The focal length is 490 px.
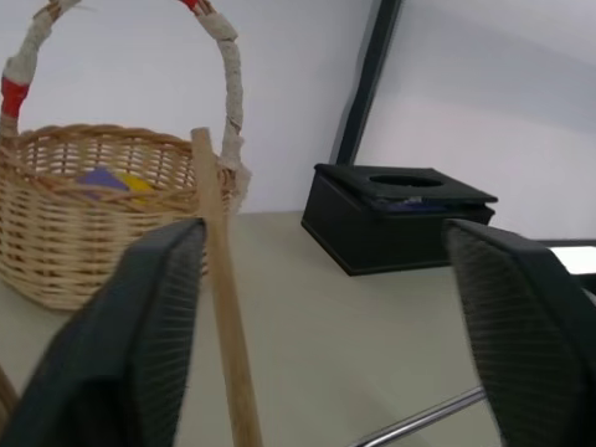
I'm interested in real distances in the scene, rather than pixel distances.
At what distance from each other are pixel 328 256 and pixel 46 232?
323 millimetres

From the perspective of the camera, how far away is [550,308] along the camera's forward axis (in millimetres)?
69

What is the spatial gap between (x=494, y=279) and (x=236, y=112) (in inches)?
14.41

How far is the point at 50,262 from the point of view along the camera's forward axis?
0.359 meters

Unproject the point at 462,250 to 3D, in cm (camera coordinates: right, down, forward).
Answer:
(3.2, 0.5, 9.7)

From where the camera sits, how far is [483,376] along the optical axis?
87mm

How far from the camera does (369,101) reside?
887mm

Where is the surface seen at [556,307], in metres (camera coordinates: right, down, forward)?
(0.035, 0.011, 0.069)

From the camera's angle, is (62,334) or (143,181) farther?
(143,181)

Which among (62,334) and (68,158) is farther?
(68,158)

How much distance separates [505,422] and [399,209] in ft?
1.558

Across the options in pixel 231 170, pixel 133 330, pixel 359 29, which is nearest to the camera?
pixel 133 330

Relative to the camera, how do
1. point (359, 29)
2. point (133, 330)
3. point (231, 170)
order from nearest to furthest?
point (133, 330), point (231, 170), point (359, 29)

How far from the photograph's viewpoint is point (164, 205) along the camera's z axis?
0.361m

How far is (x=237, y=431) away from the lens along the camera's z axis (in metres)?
0.130

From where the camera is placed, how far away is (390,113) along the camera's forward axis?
93.7cm

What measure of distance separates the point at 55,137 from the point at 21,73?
10.7 centimetres

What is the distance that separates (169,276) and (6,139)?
1.240 ft

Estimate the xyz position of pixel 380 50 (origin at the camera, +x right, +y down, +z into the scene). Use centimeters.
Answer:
(14.3, -30.1, 84.3)

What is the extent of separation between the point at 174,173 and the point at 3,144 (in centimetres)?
16.5

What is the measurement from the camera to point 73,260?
0.357 metres

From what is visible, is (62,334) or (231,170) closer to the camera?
(62,334)

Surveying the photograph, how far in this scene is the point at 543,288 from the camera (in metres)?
0.071
